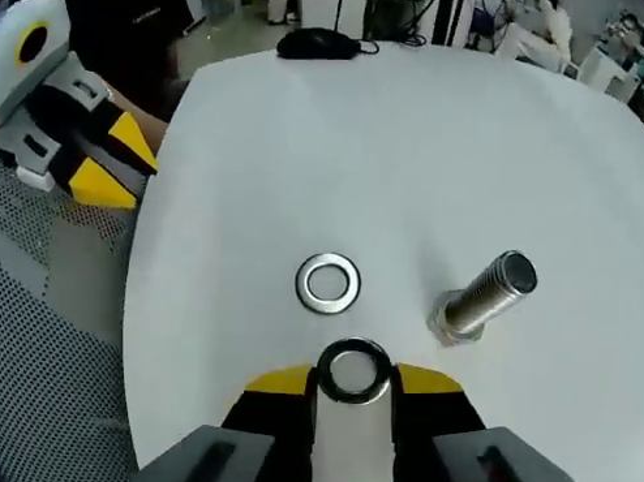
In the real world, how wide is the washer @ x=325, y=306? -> 36 mm.
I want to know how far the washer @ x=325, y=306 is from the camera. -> 147 mm.
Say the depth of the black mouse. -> 281 mm.
